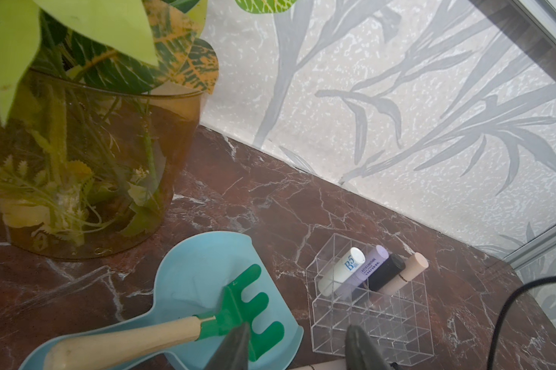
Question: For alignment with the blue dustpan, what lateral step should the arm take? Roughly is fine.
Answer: 10 cm left.

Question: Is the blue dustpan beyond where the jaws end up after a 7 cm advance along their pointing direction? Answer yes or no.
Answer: Yes.

